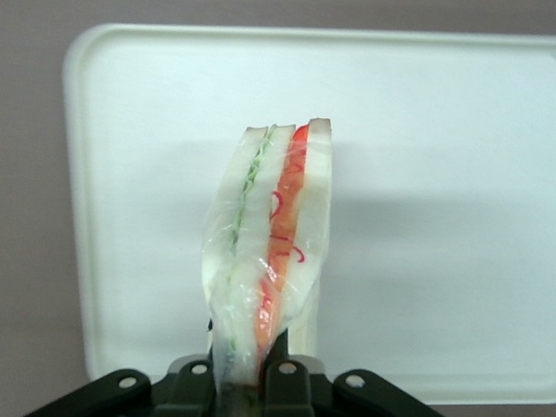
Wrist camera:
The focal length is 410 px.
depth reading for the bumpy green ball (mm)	No bumpy green ball visible.
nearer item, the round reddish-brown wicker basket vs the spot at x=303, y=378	No round reddish-brown wicker basket in view.
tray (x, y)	x=492, y=160
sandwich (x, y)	x=268, y=254
